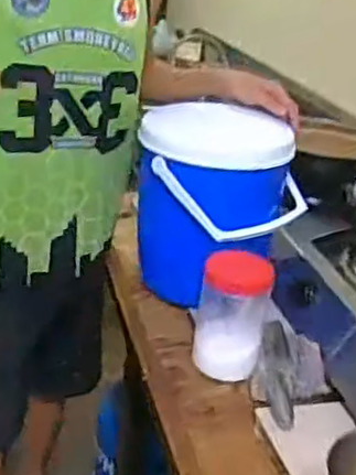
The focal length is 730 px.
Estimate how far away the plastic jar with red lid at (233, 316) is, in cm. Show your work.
Opposite edges: (243, 251), (216, 381)
Physical size ≈ 20.2 cm
Size in pixels = √((243 − 216)² + (381 − 251)²) = 133 px
Distance = focal length × physical size / size in pixels = 730 × 20.2 / 133 = 110.9 cm
